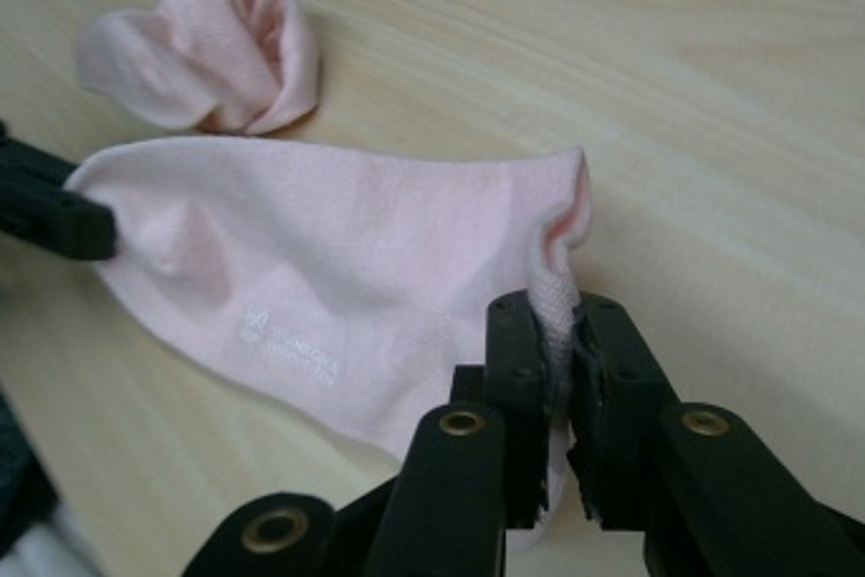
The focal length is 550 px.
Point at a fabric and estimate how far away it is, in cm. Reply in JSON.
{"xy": [206, 64], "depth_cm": 20.0}
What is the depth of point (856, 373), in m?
0.129
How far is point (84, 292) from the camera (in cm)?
22.4
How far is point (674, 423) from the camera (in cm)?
7.0
